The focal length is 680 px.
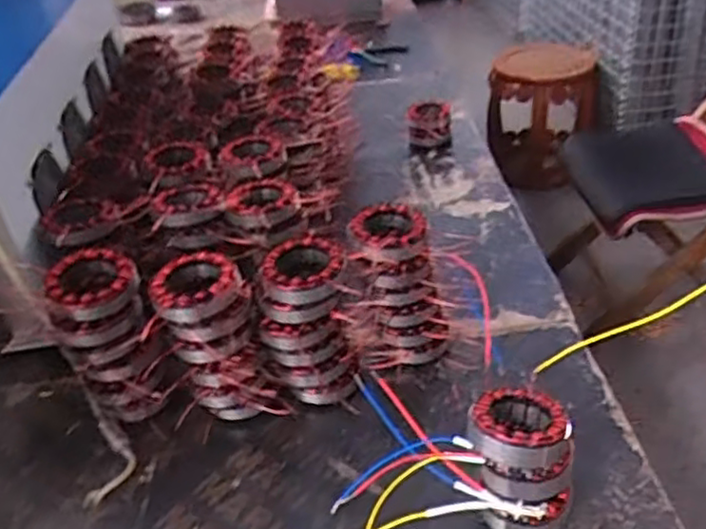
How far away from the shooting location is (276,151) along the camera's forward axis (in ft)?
3.089

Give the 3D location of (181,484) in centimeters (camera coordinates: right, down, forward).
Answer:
(-18.1, 23.5, 74.0)

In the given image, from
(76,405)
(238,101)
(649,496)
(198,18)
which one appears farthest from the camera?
(198,18)

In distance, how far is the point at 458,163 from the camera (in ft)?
3.992

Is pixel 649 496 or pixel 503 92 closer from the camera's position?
pixel 649 496

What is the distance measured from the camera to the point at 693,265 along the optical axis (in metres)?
1.426

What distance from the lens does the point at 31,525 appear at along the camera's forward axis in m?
0.707

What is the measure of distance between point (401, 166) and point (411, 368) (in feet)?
1.754

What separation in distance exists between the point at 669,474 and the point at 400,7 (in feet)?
4.601

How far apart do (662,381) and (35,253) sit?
1240 millimetres

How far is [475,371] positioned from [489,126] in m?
1.534

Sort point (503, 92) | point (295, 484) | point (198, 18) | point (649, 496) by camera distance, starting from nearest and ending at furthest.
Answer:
point (649, 496), point (295, 484), point (503, 92), point (198, 18)

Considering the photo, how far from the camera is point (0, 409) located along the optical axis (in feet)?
2.715

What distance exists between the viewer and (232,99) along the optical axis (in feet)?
3.670

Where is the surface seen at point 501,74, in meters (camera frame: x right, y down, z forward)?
(0.422, -0.540, 1.910)

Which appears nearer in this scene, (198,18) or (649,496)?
(649,496)

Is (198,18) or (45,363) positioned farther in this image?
(198,18)

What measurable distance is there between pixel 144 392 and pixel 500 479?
1.260 ft

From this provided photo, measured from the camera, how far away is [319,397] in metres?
0.774

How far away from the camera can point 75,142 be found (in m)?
0.993

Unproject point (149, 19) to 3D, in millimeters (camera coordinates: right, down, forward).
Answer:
(-585, -710, 2032)

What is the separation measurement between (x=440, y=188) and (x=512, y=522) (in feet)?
2.188

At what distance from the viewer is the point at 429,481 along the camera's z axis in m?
0.629
